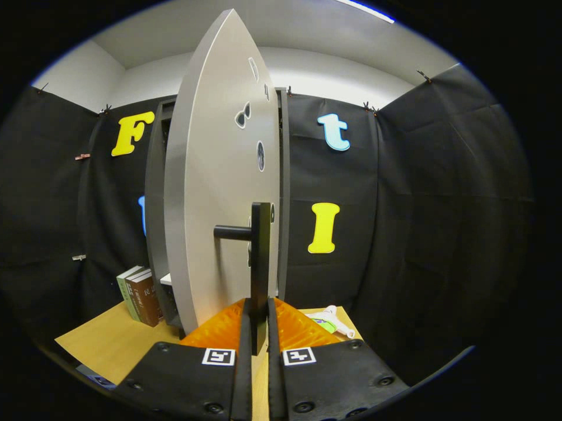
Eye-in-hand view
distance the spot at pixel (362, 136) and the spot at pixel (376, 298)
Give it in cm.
Straight line: 111.7 cm.
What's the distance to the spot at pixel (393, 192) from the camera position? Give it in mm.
Roughly 960 mm.
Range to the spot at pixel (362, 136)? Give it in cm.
I'd estimate 103.5 cm.
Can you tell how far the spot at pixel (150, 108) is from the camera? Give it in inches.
The depth is 28.7 in.
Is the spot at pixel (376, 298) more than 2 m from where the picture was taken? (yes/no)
no
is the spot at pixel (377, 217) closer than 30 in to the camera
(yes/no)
no
